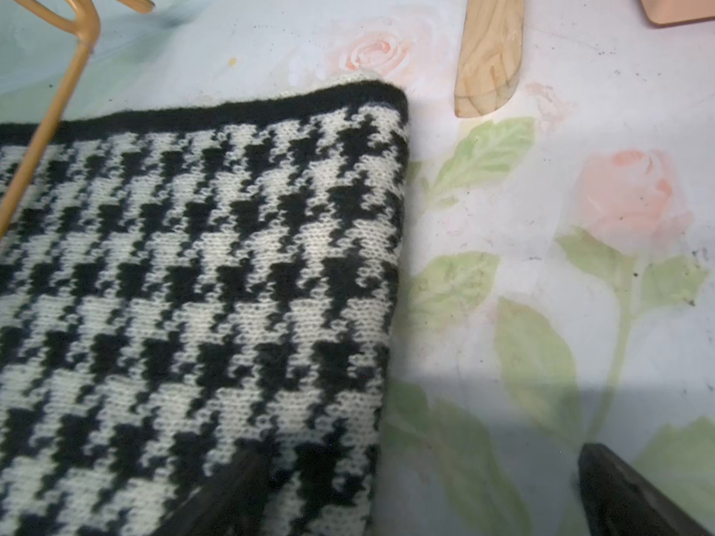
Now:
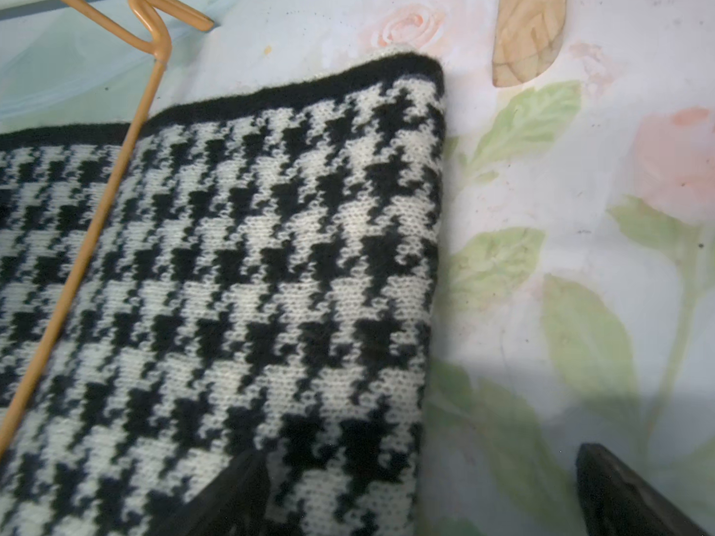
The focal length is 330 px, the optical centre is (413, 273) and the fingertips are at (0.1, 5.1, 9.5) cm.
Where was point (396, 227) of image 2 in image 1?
[357, 249]
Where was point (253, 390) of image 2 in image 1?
[204, 415]
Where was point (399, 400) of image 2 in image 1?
[355, 422]
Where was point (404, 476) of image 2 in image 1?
[358, 499]
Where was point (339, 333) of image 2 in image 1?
[297, 355]
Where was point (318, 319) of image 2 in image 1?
[275, 340]
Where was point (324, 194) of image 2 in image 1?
[286, 213]
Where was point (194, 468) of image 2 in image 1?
[134, 500]
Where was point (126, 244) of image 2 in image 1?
[64, 256]
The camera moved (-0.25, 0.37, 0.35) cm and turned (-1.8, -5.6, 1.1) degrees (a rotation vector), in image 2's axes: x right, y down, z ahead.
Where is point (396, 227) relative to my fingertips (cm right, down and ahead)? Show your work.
In image 1: (357, 249)
Lens distortion: small, but non-square pixels can throw off triangulation
Estimated depth ≈ 11.5 cm
Right of the camera = (x - centre x) · depth / focal length = (396 - 413) · 11.5 / 330 = -0.6 cm
Down from the camera = (y - centre y) · depth / focal length = (227 - 273) · 11.5 / 330 = -1.6 cm
Offset = (right, down, depth) - fingertips = (-0.6, -1.6, 11.5) - (0.1, 5.1, 9.5) = (-0.7, -6.7, 2.0) cm
If I closed now, would that point be between the fingertips? no
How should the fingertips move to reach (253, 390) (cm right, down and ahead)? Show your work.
In image 1: (204, 415)
Lens distortion: small
Corrected for the turn = (204, 415) rotated by (1.8, 5.6, -1.1) degrees = (251, 399)
Disparity in y = 399 - 390 = 9 px, too small to triangulate
Estimated depth ≈ 10.9 cm
Right of the camera ≈ -5.3 cm
Down from the camera ≈ 3.6 cm
Offset = (right, down, depth) - fingertips = (-5.3, 3.6, 10.9) - (0.1, 5.1, 9.5) = (-5.4, -1.5, 1.4) cm
If I closed now, would that point be between the fingertips? no
